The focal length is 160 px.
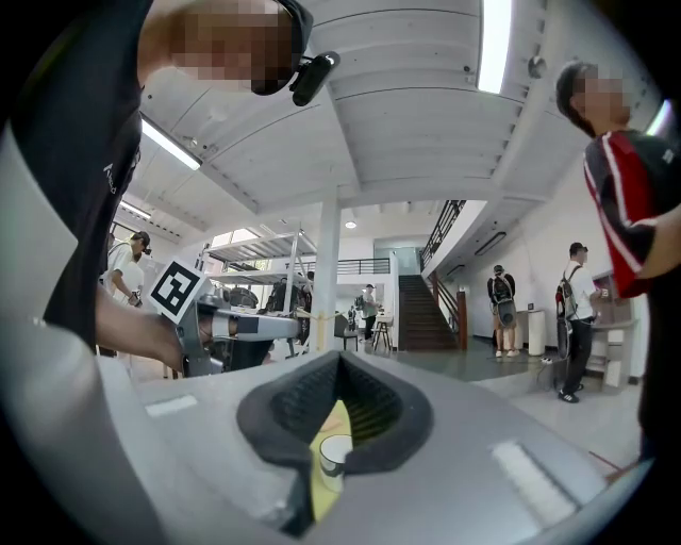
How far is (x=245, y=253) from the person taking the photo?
2.44 m

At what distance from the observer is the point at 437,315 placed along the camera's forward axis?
4322 mm

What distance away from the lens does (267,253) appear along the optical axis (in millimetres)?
2438

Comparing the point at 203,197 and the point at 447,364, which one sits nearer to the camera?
the point at 447,364

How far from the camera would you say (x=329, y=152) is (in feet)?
6.07

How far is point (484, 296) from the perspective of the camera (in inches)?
146.81

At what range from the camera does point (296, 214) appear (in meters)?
2.80

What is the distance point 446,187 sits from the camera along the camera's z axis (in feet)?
6.54

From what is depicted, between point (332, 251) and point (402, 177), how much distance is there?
1.56 meters

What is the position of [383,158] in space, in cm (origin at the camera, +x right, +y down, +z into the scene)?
(56.4, -151.5, 186.6)

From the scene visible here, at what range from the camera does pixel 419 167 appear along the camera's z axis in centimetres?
192.0

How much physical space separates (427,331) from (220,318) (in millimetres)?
4705

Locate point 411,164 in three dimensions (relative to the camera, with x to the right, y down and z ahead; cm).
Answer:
(96.9, -148.1, 189.7)

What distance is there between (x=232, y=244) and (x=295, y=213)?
1.21 metres

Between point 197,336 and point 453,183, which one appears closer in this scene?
point 197,336

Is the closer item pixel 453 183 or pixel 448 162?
pixel 448 162

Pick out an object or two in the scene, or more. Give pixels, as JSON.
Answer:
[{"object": "cup", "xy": [334, 455]}]

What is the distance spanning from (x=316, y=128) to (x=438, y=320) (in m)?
5.11
